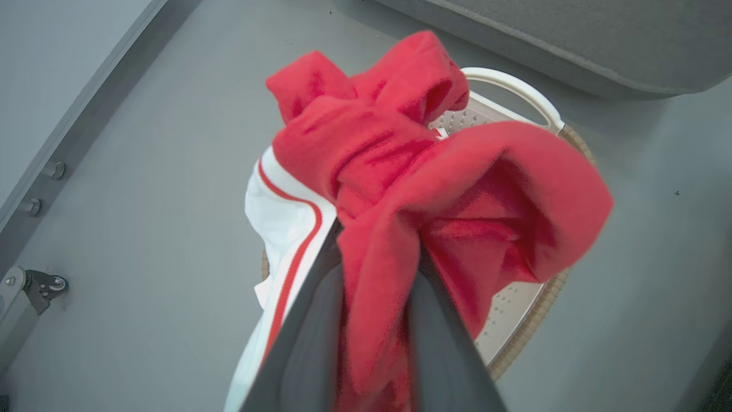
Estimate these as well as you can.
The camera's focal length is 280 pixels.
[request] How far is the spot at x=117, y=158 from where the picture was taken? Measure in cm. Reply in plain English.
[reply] Seen from the camera, the spot at x=117, y=158 lies at a depth of 53.7 centimetres.
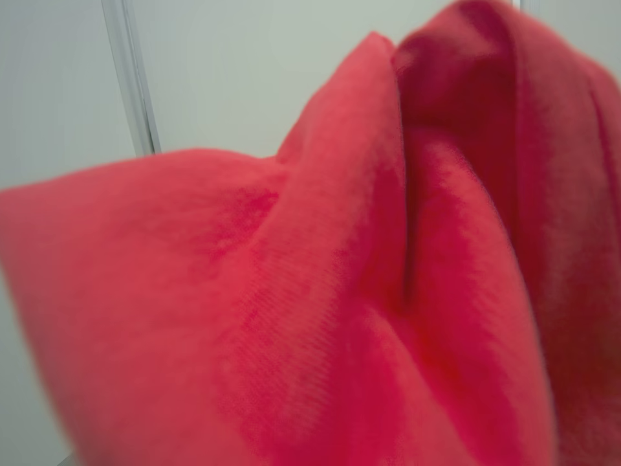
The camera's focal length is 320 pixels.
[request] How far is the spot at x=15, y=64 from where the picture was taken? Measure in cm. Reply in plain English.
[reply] Seen from the camera, the spot at x=15, y=64 lies at a depth of 65.4 centimetres.
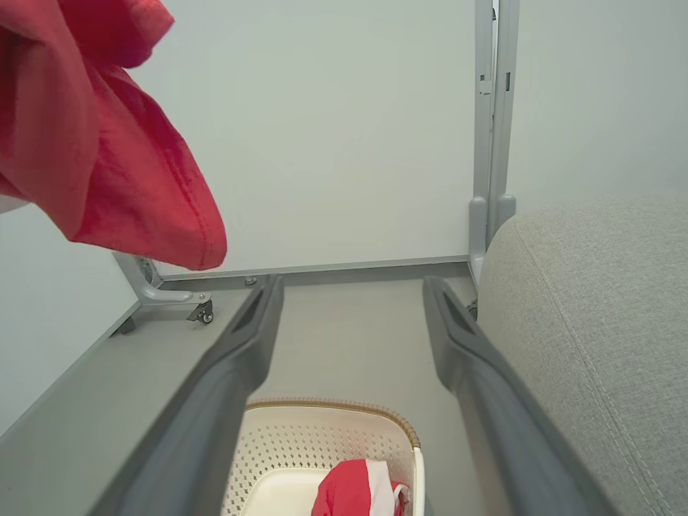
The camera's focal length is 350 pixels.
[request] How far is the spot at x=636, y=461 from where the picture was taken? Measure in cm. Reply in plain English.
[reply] Seen from the camera, the spot at x=636, y=461 lies at a depth of 22.1 centimetres.
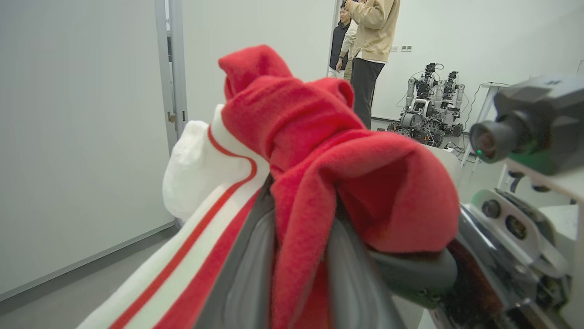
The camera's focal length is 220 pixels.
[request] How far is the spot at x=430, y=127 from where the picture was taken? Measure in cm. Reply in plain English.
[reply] Seen from the camera, the spot at x=430, y=127 lies at a depth of 291.3 centimetres.
